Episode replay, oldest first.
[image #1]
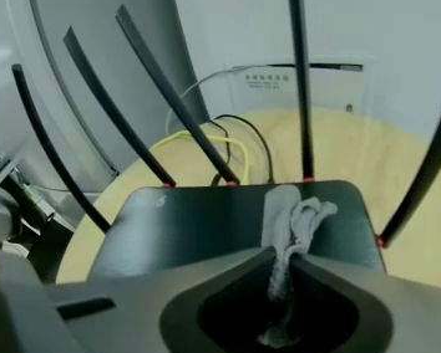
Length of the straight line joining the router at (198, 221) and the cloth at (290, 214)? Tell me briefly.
Around 8.8 cm.
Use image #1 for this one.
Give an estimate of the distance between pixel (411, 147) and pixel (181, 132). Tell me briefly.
~41.5 cm
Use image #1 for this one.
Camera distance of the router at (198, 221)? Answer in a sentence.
It's about 17.6 cm away.
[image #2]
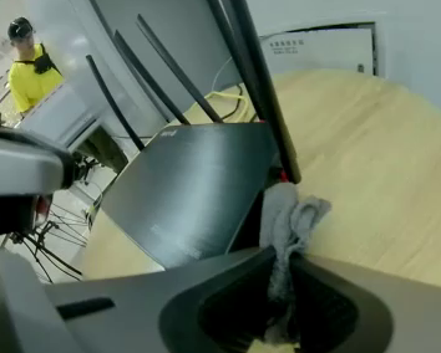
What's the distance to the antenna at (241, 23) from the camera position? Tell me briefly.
Looks like 7.9 cm.
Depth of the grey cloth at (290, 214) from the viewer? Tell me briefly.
12.1 cm or so.
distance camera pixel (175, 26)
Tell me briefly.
Somewhere near 50.0 cm.
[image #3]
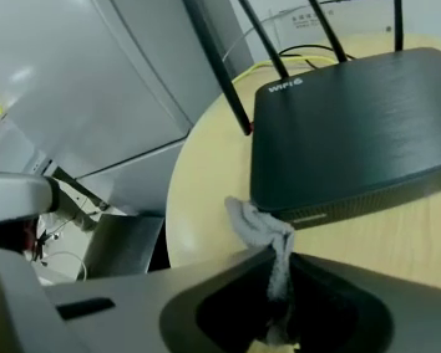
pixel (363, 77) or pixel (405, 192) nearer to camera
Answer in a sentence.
That would be pixel (405, 192).
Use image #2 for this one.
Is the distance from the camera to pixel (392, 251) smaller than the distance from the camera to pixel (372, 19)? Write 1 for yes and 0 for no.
1
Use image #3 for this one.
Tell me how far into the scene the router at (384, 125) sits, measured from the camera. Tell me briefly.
Close to 9.9 cm.
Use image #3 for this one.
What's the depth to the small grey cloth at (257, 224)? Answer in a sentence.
It's about 12.6 cm away.
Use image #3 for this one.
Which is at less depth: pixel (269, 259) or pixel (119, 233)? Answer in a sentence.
Pixel (269, 259) sits closer.
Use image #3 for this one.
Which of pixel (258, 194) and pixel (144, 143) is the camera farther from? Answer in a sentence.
That would be pixel (144, 143).
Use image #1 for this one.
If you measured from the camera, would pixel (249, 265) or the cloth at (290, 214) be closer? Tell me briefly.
Going with pixel (249, 265).
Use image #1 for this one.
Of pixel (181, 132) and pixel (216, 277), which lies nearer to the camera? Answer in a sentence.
I'd say pixel (216, 277).
